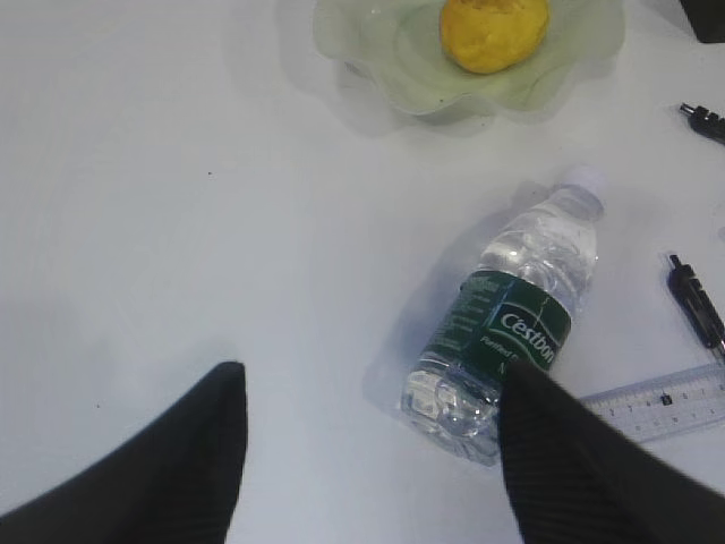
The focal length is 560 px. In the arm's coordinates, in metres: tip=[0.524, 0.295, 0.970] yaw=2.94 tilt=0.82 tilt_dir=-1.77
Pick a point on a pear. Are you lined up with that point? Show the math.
Pear: pixel (492, 28)
Going straight down, the gripper lands at: (369, 476)
Gap right in the picture ~ 0.080 m
Gap up in the picture ~ 0.271 m
Picture right, in the arm's axes = (cos(yaw), sin(yaw)) = (cos(2.94), sin(2.94)) = (-0.980, 0.200)
Picture up, in the arm's axes = (-sin(yaw), cos(yaw)) = (-0.200, -0.980)
Move = gap right * picture right + gap up * picture up = 0.080 * (-0.980, 0.200) + 0.271 * (-0.200, -0.980) = (-0.133, -0.250) m
New position = tip + move = (0.524, 0.295) + (-0.133, -0.250) = (0.391, 0.045) m
Length of the move = sqrt((-0.133)**2 + (-0.250)**2) = 0.283 m
Lined up (within 0.02 m)? 0.283 >= 0.02, so no
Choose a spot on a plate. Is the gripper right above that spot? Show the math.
Plate: pixel (410, 71)
Going straight down, the gripper lands at: (369, 476)
Gap right in the picture ~ 0.031 m
Gap up in the picture ~ 0.282 m
Picture right, in the arm's axes = (cos(yaw), sin(yaw)) = (cos(2.94), sin(2.94)) = (-0.980, 0.200)
Picture up, in the arm's axes = (-sin(yaw), cos(yaw)) = (-0.200, -0.980)
Move = gap right * picture right + gap up * picture up = 0.031 * (-0.980, 0.200) + 0.282 * (-0.200, -0.980) = (-0.087, -0.270) m
New position = tip + move = (0.524, 0.295) + (-0.087, -0.270) = (0.437, 0.025) m
Length of the move = sqrt((-0.087)**2 + (-0.270)**2) = 0.284 m
Lined up (within 0.02 m)? 0.284 >= 0.02, so no
